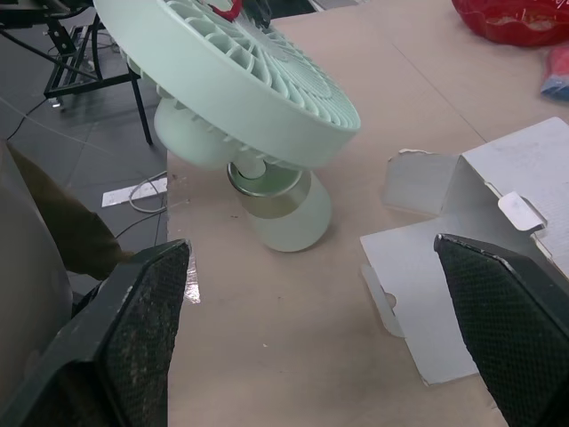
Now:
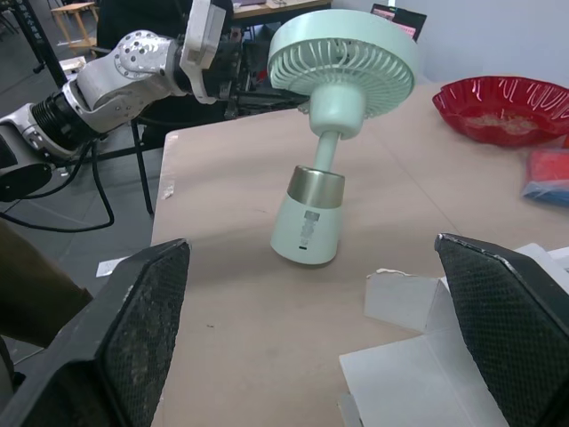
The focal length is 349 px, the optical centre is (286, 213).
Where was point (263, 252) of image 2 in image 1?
hidden
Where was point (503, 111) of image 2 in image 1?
[525, 11]
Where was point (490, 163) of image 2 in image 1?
[508, 64]
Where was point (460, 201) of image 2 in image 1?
[476, 100]
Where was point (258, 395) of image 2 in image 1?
[285, 271]
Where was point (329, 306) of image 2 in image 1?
[348, 196]
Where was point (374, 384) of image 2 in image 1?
[393, 259]
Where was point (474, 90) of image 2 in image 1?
out of view
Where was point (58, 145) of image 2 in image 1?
moved
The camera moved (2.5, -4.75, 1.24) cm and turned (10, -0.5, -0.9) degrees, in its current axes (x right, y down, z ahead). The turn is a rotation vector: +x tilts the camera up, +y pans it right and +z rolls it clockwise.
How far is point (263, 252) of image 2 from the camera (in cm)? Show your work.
In image 1: hidden, so can't triangulate
Depth ~ 42.1 cm
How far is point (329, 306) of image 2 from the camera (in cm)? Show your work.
In image 1: (348, 196)
Lens distortion: small
With the camera's turn undone = (348, 196) rotated by (-10, 0.5, 0.9) degrees = (351, 258)
Parallax in y = 258 - 306 = -48 px
Pixels from centre = 258 - 213 = 45 px
Depth = (focal length * move down - pixels from centre * move ahead) / parallax = (349 * (-4.75) - 45 * 1.24) / (-48) = (-1657.75 - 55.8) / (-48) = -1713.55 / (-48) = 35.7 cm
